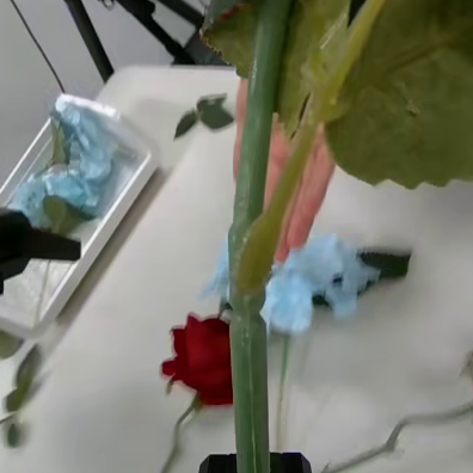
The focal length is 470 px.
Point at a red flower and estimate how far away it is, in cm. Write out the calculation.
Pixel: (203, 356)
Endpoints: (197, 318), (197, 394)
Size in pixels = 394 - 318 = 76 px
Actual size ≈ 7.6 cm
Distance = focal length × actual size / size in pixels = 470 × 7.6 / 76 = 47.0 cm
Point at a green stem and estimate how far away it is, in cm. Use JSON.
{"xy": [174, 449], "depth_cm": 49.4}
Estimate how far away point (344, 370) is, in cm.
42.1
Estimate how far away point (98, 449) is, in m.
0.56
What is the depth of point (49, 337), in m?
0.74
